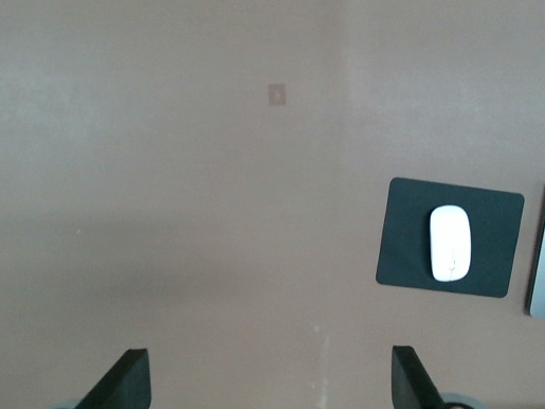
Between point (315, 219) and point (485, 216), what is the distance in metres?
0.255

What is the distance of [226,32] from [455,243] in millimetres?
441

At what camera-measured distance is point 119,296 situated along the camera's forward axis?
61.9 cm

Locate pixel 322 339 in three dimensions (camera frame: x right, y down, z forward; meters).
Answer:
(0.076, 0.205, 0.620)

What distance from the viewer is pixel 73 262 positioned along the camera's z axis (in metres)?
0.614

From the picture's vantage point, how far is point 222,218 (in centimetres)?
60.2

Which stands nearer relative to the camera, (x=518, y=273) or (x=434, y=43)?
(x=434, y=43)

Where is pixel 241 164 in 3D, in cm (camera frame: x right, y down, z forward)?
(-4.3, -5.7, 59.2)

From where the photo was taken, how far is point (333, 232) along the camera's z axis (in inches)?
23.66

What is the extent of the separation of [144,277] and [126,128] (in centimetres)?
21.5

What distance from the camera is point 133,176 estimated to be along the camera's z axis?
1.961 feet

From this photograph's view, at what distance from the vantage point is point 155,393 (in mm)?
635

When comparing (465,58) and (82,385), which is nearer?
(465,58)

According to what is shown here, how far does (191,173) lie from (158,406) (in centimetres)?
36.0

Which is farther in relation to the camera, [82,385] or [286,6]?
[82,385]

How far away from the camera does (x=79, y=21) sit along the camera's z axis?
0.573m

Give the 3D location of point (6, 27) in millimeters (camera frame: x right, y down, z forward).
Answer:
(-361, -242, 576)

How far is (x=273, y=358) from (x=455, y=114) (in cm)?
45.2

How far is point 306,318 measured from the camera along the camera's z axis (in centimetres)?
61.7

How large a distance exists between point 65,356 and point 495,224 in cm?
67.5

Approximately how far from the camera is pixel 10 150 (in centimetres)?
59.7
